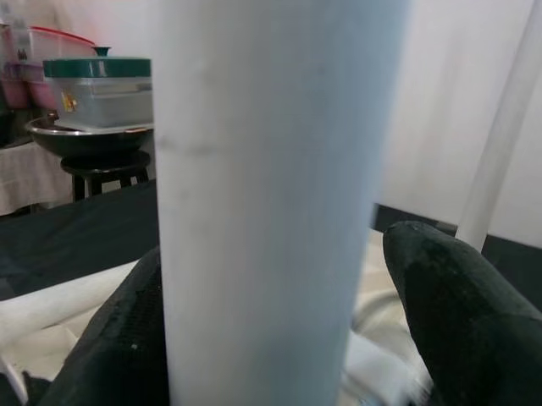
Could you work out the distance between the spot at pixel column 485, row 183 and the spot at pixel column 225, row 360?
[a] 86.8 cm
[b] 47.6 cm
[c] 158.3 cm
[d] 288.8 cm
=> [b]
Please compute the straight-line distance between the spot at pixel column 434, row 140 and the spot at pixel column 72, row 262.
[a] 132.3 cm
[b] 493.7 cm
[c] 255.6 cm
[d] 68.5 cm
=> [d]
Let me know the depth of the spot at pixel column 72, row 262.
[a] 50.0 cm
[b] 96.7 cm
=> [a]
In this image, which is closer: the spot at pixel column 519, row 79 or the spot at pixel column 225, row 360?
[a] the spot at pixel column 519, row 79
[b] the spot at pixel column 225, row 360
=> [b]
